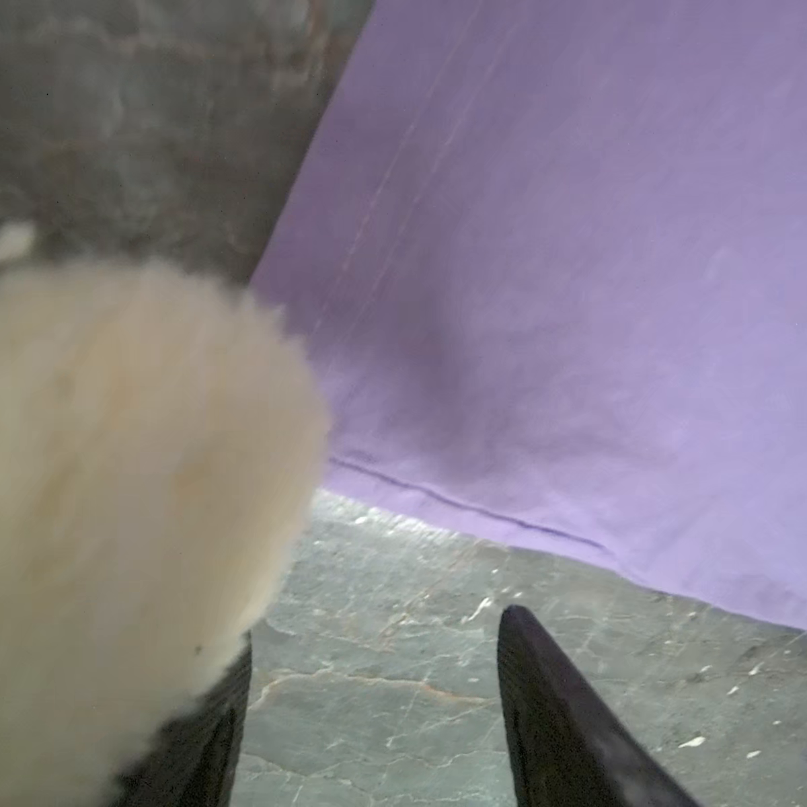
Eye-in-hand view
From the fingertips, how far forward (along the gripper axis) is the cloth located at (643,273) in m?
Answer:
0.033 m
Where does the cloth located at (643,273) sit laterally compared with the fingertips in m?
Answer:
Right 0.058 m
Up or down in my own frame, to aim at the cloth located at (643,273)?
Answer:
Up
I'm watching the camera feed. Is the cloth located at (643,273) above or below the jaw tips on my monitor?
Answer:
Above
